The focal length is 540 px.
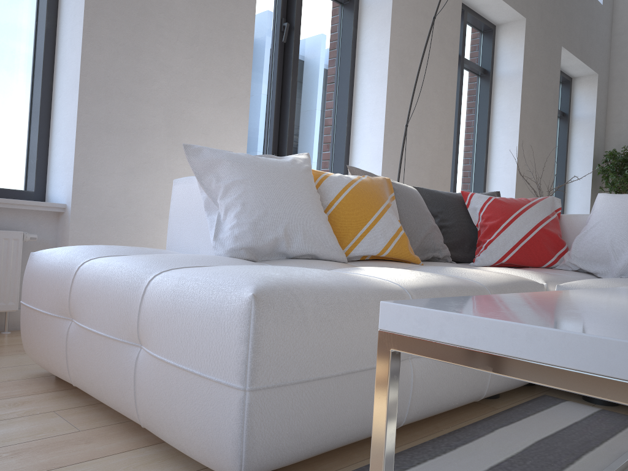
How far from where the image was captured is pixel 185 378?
1.09 metres

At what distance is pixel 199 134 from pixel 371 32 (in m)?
1.99

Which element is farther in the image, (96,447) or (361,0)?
(361,0)

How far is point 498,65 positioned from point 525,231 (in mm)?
3988

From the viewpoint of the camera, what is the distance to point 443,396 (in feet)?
4.73

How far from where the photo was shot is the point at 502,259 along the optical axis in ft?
8.50

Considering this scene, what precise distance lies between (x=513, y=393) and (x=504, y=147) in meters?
4.43

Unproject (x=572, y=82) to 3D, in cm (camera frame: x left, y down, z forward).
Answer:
(-364, -216, 767)

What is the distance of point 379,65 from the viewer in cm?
423

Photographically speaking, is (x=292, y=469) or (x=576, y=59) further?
(x=576, y=59)

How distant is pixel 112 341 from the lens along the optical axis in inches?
53.0

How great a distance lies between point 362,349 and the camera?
1.18 meters

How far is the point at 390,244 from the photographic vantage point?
7.07ft

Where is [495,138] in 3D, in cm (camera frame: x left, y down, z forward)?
(-199, -107, 598)

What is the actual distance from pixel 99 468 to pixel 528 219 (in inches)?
86.6

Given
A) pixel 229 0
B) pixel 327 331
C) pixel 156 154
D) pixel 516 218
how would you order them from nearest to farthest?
pixel 327 331 → pixel 516 218 → pixel 156 154 → pixel 229 0

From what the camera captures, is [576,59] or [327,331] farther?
[576,59]

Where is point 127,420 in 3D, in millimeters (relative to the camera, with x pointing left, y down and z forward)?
(495, 490, 1441)

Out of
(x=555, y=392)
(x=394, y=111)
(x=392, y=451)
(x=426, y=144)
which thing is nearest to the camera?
(x=392, y=451)

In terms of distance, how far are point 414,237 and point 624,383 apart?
2.01 meters

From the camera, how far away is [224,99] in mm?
3117

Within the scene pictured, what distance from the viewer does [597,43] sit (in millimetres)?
7365

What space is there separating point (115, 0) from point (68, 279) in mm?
1680
